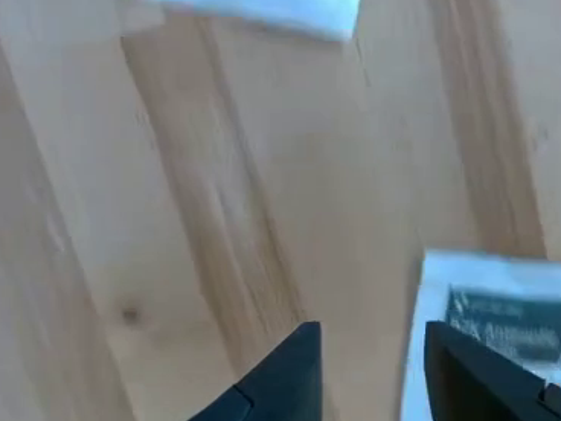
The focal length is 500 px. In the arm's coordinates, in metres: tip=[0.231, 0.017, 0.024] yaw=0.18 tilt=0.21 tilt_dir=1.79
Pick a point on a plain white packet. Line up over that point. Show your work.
Plain white packet: pixel (467, 276)
Going straight down, the gripper lands at: (375, 308)
Offset right in the picture ≈ 0.027 m
Offset up in the picture ≈ 0.009 m
Picture right, in the arm's axes = (cos(yaw), sin(yaw)) = (cos(0.18), sin(0.18)) = (0.984, 0.179)
Picture up, in the arm's axes = (-sin(yaw), cos(yaw)) = (-0.179, 0.984)
Move = offset right × picture right + offset up × picture up = 0.027 × (0.984, 0.179) + 0.009 × (-0.179, 0.984) = (0.025, 0.014) m
Target = tip + move = (0.231, 0.017) + (0.025, 0.014) = (0.256, 0.031) m
Distance to move = √(0.025² + 0.014²) = 0.029 m
Already lined up (within 0.02 m)? 0.029 ≥ 0.02, so no
